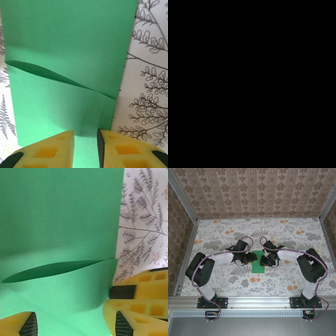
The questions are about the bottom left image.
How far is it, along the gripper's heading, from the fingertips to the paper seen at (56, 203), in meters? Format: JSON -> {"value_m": 0.045}
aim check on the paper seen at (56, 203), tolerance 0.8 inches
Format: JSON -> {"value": false}
